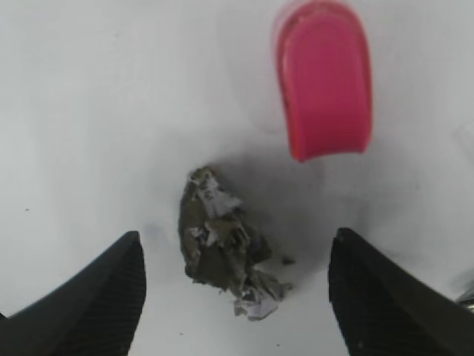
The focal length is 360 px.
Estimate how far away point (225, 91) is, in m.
0.113
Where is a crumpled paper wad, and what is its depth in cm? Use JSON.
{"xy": [221, 241], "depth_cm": 10.9}
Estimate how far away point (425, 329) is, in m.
0.066
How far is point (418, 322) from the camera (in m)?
0.068
